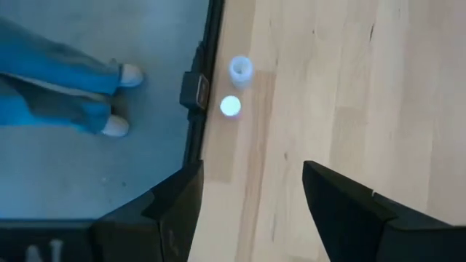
### How much further along its pointing direction must the tool tip go to reach the level of the small bottle at column 242, row 66? Measure in inches.
8.9 in.

### Where is the small bottle at column 242, row 66 vertically relative to where my hand is pointing, in the wrist camera image? Measure in inches.
Up by 1.0 in.

### What side-to-side motion aligns the claw with the white cap at column 230, row 105? Measure in inches.
Left by 0.5 in.

### Is the white cap at column 230, row 105 still farther away than 3 in along the line the tool tip is pointing?
Yep.

